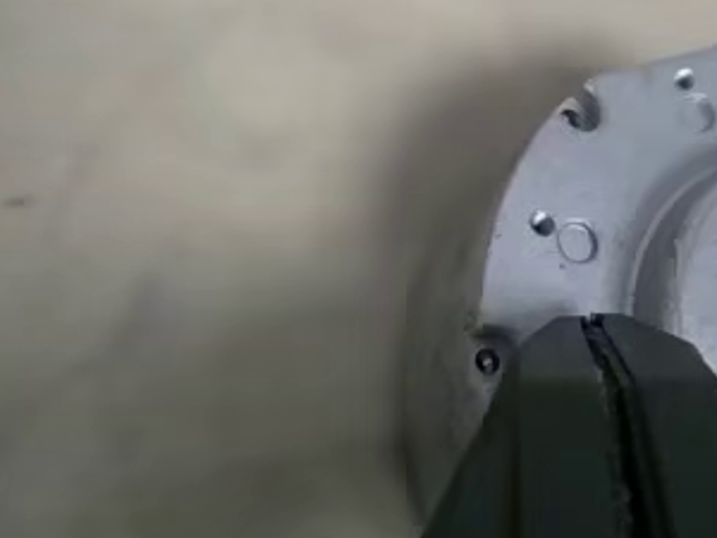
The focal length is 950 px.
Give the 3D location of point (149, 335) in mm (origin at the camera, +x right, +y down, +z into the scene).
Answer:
(-21, 7, 99)

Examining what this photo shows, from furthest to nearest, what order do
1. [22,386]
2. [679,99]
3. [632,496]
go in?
[679,99], [22,386], [632,496]

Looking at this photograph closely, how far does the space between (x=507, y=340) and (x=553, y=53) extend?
52 millimetres

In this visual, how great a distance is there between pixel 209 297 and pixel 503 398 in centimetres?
3.7

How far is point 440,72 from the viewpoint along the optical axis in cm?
12.6

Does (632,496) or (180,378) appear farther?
(180,378)

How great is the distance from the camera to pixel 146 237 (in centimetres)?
10.2

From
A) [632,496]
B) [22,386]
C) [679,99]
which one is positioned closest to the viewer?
[632,496]

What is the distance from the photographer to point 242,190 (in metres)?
0.109

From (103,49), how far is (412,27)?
0.135 ft

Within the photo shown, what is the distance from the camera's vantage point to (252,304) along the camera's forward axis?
0.346 ft

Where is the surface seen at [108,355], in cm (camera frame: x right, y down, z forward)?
(-2.4, 0.9, 9.7)

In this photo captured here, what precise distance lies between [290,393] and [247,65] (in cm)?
3.9

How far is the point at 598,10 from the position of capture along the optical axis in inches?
5.65

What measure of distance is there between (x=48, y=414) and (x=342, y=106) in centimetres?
5.0

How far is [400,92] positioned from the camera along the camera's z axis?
0.122 metres

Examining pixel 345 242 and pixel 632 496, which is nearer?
pixel 632 496

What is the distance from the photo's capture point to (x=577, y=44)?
0.140 m

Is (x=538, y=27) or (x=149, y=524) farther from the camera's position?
(x=538, y=27)

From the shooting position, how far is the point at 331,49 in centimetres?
11.9

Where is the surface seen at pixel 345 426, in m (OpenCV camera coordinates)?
(-0.001, 0.018, 0.107)

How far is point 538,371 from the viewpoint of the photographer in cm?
8.0
